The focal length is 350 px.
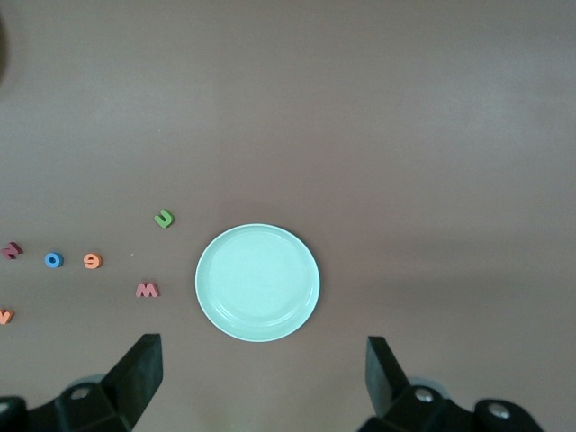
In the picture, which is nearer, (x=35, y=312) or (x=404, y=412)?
(x=404, y=412)

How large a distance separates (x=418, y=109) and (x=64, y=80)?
54.5 cm

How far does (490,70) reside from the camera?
51.9cm

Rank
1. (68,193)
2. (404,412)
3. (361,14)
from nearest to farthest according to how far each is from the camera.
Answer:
1. (404,412)
2. (361,14)
3. (68,193)

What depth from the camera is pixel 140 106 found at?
0.535m

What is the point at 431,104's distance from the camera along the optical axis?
528 millimetres

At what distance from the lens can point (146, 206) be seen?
1.842 ft

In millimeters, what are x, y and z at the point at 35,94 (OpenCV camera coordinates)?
(-395, -190, 535)

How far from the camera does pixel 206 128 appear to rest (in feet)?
1.769

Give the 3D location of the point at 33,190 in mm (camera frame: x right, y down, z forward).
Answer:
(-416, -44, 560)

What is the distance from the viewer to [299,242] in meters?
0.538

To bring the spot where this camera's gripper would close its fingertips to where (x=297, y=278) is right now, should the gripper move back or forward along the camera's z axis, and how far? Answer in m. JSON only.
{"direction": "forward", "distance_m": 0.405}

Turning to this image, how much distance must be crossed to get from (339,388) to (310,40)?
0.574 metres

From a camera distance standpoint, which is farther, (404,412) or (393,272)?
(393,272)

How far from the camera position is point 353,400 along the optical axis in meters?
0.613

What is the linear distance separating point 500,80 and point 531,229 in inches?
9.49

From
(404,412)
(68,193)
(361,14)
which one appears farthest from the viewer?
(68,193)

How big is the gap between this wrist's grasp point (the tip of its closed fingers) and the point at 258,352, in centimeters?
47.3

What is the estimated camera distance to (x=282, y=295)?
1.890ft

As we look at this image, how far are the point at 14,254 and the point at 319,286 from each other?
0.504m

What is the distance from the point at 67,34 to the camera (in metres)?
0.519

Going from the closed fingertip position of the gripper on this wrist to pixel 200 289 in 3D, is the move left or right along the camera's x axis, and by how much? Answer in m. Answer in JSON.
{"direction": "left", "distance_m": 0.134}

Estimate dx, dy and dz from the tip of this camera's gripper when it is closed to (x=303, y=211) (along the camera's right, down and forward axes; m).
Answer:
(0.033, -0.069, 0.395)

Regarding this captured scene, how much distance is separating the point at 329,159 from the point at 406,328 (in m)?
0.312

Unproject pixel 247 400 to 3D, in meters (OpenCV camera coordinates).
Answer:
(-0.075, 0.327, 0.617)

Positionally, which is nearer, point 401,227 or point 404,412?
point 404,412

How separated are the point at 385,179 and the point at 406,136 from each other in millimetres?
73
